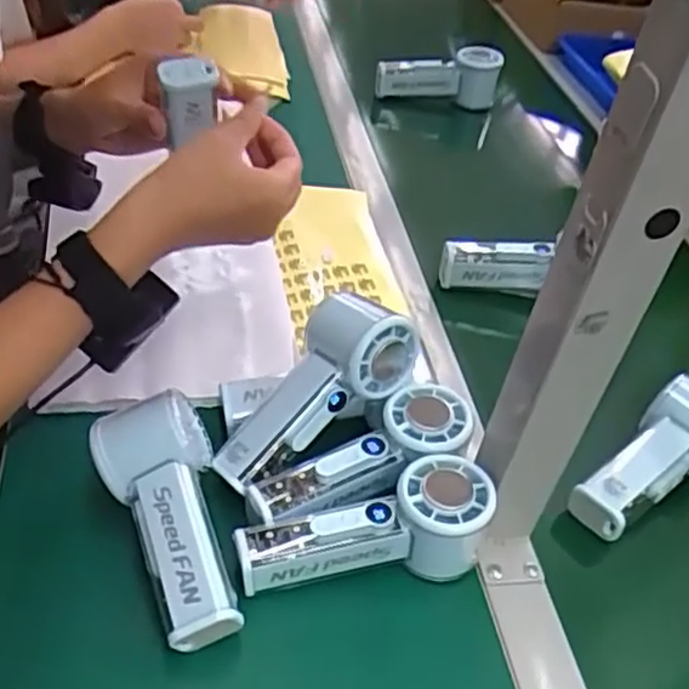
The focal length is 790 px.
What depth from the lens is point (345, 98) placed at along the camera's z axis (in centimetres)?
111.6

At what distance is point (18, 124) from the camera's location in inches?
26.11

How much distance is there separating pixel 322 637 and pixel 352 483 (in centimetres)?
9.4

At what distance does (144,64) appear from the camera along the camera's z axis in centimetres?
58.0

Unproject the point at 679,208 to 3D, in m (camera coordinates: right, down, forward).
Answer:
(0.145, -0.058, 0.351)

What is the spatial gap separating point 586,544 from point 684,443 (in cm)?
10.3

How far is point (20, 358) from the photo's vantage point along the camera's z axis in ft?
1.466

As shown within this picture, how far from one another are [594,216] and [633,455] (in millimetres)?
246

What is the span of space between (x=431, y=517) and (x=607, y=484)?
15.5 cm

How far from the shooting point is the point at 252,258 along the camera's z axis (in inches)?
28.23

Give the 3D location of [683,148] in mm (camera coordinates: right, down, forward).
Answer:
(136, -79, 330)

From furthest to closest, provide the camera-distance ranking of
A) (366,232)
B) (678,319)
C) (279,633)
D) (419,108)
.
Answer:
(419,108)
(678,319)
(366,232)
(279,633)

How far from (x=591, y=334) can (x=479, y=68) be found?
2.370ft

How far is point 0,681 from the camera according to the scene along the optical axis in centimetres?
40.1

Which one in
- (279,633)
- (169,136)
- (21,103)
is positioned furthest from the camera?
(21,103)

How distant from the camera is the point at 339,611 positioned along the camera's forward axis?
0.464m

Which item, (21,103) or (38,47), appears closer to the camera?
(21,103)

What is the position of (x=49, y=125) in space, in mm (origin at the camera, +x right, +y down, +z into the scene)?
(-241, -178, 649)

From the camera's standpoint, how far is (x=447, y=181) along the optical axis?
4.032ft

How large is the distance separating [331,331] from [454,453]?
0.368 ft

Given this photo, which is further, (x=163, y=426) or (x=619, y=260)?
(x=163, y=426)

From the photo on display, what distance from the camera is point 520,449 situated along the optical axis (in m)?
0.464
